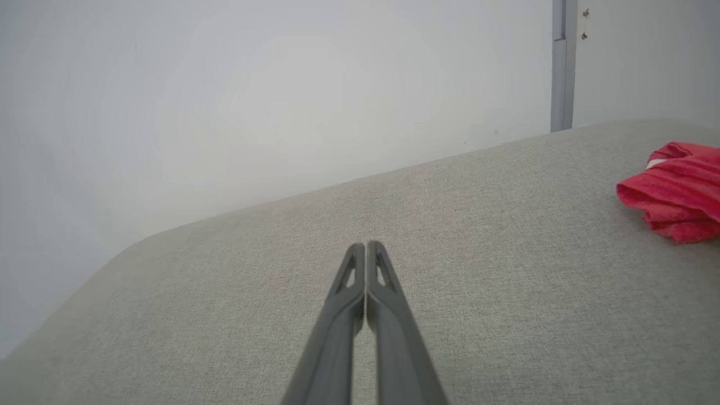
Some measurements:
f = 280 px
more distant: the surface at (592, 250) or the surface at (256, 193)	surface at (256, 193)
depth order the surface at (257, 79) vs the surface at (90, 342) - farther	surface at (257, 79)
camera range to the surface at (359, 72) (millimeters)	549
nearer of the surface at (173, 67) and the surface at (490, 196)	surface at (490, 196)
point-to-point distance the surface at (592, 250)–the surface at (257, 79) (millimeters)	556
line length the surface at (359, 72) to the surface at (256, 193) (millimeters)	350
